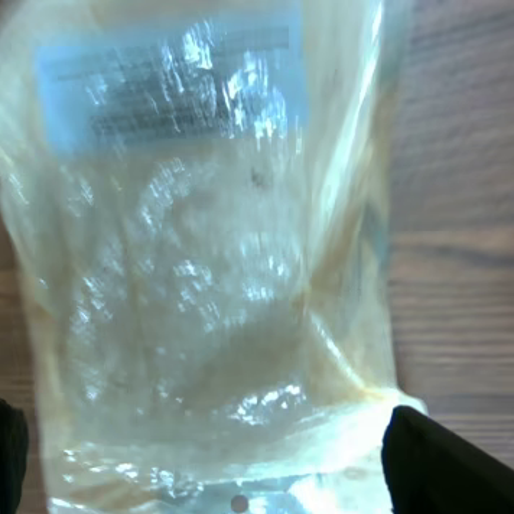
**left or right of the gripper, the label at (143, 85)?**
left

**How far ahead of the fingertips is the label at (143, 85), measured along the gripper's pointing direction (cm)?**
7.0 cm

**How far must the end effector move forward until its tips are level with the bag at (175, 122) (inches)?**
2.7 in

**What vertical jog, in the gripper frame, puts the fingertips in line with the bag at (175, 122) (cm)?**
up: 4.9 cm

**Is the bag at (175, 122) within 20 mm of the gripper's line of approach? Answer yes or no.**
no

